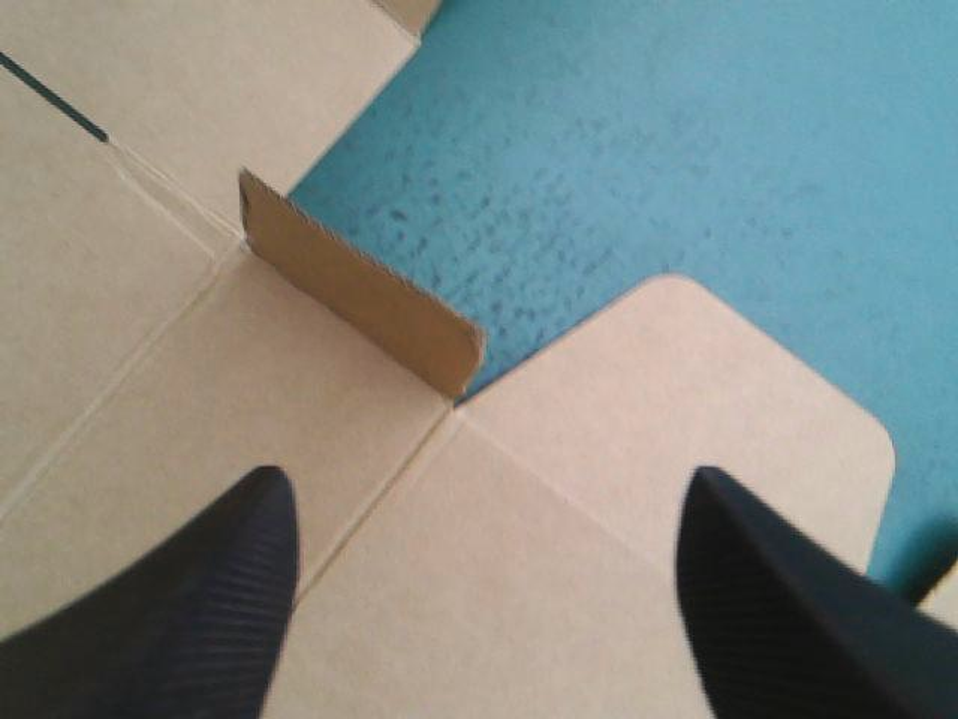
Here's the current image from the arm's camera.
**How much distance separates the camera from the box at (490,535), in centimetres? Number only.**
27.9

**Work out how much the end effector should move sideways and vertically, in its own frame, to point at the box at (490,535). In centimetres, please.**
right by 0.3; down by 10.0

